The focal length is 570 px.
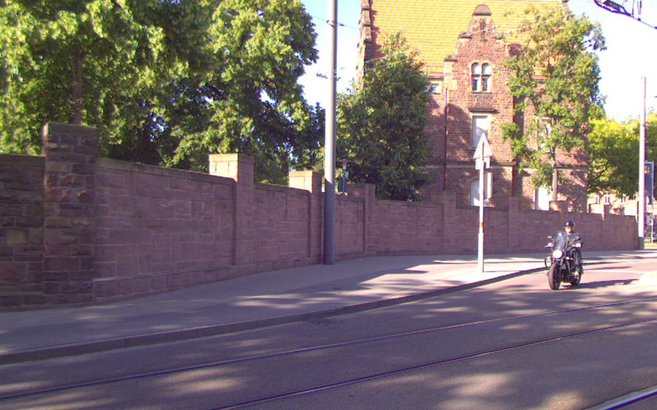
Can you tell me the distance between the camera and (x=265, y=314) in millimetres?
8576

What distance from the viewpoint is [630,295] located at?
12.2m

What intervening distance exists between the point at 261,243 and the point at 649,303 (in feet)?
28.3

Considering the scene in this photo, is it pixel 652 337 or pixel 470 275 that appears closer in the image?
pixel 652 337

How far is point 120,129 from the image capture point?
33328mm

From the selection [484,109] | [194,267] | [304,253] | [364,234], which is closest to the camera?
[194,267]

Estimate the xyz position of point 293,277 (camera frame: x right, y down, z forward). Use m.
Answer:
(-0.77, 1.56, 12.62)

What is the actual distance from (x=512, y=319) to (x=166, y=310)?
5.36 metres

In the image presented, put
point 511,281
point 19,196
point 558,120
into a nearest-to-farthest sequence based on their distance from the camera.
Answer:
point 19,196, point 511,281, point 558,120

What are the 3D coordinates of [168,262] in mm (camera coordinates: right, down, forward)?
(-3059, 1077, 10907)

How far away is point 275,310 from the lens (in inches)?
350

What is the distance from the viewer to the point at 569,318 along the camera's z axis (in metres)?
9.19

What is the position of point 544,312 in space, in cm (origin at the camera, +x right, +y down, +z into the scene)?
(372, 179, 968)

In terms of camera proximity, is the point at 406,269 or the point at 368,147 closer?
the point at 406,269

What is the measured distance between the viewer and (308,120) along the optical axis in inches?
1512

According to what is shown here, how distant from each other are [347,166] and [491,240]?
763cm

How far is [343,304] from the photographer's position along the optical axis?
9.91 meters

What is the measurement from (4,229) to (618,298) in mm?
11220

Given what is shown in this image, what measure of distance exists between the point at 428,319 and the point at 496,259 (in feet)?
39.2

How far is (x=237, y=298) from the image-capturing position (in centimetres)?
970

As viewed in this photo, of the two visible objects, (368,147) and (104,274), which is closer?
(104,274)

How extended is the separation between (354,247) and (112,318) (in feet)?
43.3

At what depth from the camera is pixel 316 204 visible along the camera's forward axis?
56.2 feet
